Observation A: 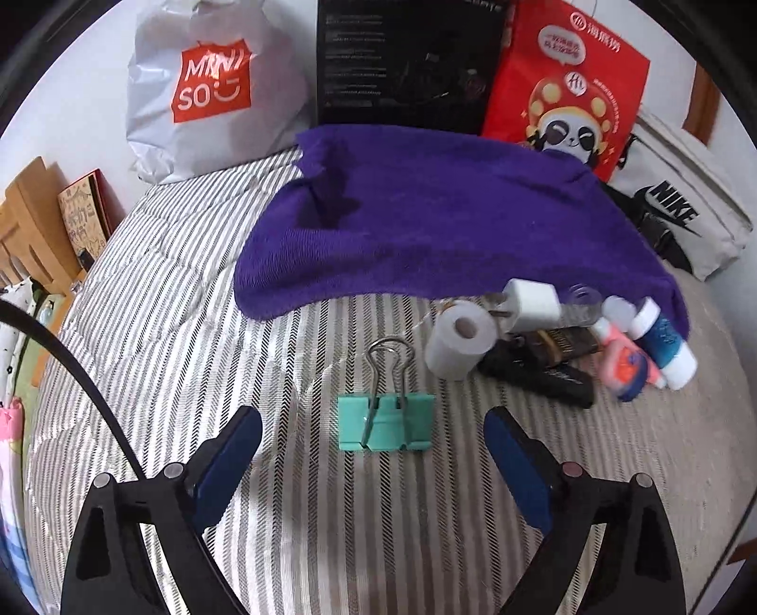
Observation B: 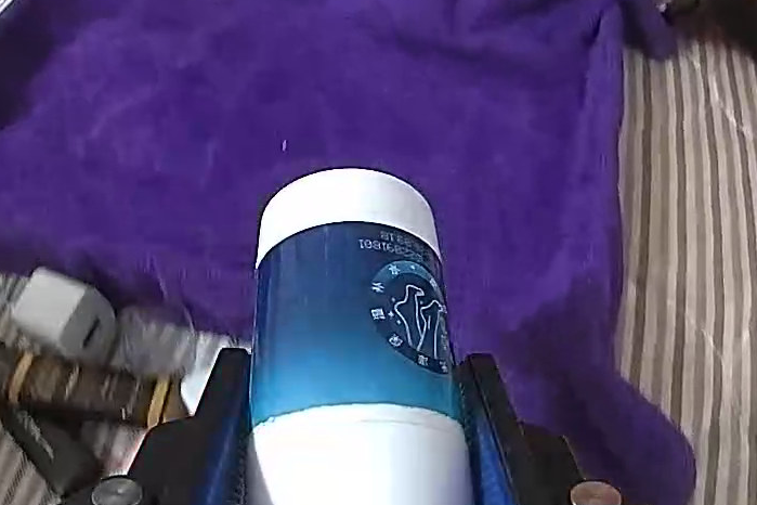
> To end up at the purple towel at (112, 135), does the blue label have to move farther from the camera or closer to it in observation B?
Farther.
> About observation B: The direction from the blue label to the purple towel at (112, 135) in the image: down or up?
Up.
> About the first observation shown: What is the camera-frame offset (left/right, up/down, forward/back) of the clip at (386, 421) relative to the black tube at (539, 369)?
Left: 0.08 m / down: 0.02 m / back: 0.01 m.
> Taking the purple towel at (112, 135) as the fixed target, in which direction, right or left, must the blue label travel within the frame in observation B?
Left.
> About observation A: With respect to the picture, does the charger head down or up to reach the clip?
Down.
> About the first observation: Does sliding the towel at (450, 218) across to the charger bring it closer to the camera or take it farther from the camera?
Closer.
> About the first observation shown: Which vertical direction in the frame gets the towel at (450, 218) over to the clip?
Down.
